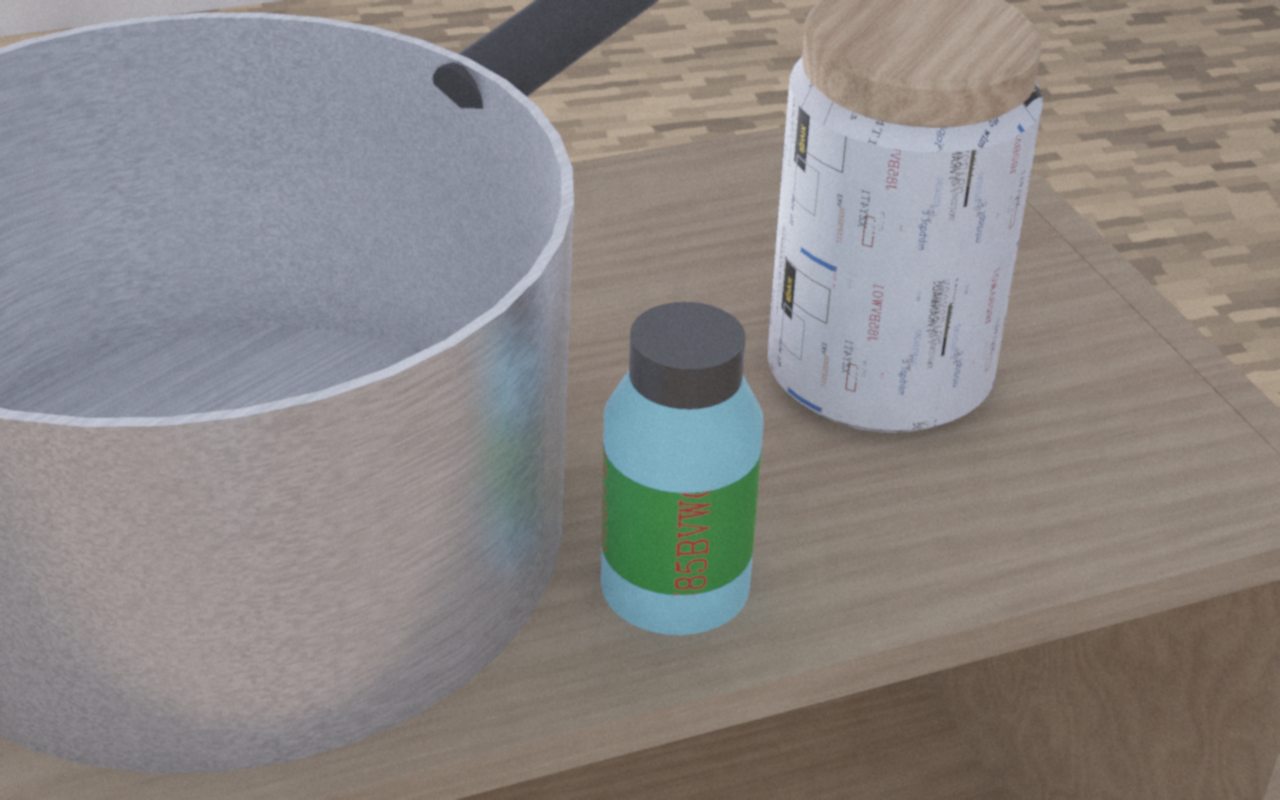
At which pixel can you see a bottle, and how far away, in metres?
(680, 473), 0.496 metres

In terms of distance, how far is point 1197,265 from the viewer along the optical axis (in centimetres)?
292.2

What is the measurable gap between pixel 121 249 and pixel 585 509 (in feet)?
0.562

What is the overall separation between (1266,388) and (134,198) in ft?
7.623

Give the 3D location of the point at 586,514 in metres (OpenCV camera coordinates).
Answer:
(-0.016, 0.034, 0.571)

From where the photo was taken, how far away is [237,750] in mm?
484

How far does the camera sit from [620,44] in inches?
135.88

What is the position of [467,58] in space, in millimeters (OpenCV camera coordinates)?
(-50, -99, 554)

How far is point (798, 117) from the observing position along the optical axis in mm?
559

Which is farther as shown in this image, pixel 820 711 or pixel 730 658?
pixel 820 711

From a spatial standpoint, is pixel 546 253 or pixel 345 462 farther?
pixel 546 253

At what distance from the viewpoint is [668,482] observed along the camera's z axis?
499 millimetres

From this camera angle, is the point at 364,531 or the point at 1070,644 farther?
the point at 1070,644

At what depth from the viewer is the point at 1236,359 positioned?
273.0 centimetres

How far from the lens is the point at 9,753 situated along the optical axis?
1.612 ft

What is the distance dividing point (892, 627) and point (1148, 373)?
0.514 feet

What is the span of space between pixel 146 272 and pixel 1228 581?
34.9 cm

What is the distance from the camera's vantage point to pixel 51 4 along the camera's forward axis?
3.411 metres
